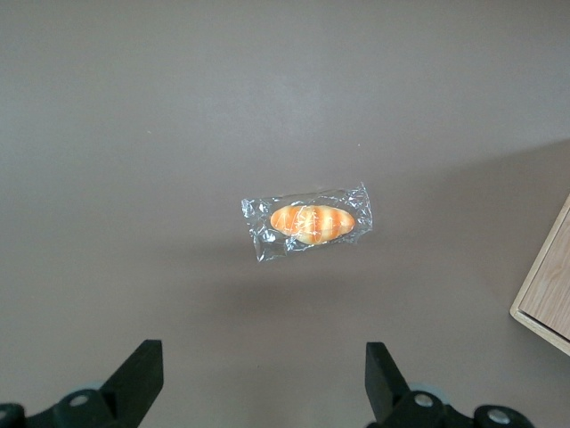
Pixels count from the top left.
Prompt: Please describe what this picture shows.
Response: A small bread-like item with orange and cream stripes lies in clear plastic wrapping on a plain grey surface, with two black gripper fingers at the bottom and the corner of a light wooden object at the right edge.

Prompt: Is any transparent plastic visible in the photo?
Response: Yes, it is.

Prompt: the depth at the spot at pixel (72, 342)? [m] Number only.
Response: 0.570

Prompt: please estimate depth for the box located at (545, 299)
[m] Number only.
Response: 0.538

